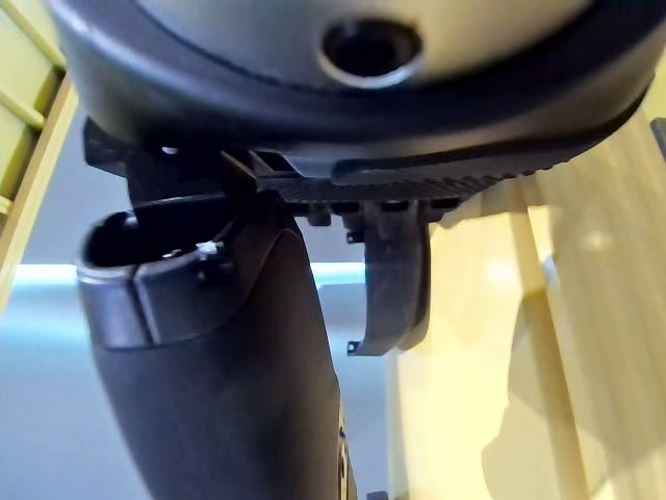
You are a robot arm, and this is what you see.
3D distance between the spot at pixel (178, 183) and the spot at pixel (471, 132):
5.6 cm
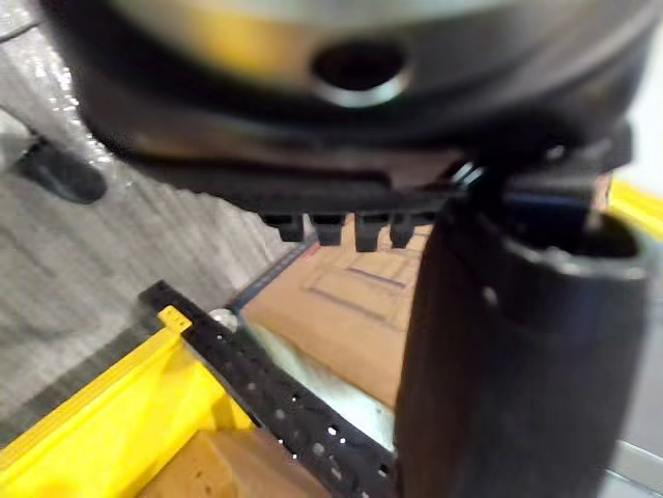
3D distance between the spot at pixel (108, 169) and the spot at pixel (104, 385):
37.0 cm
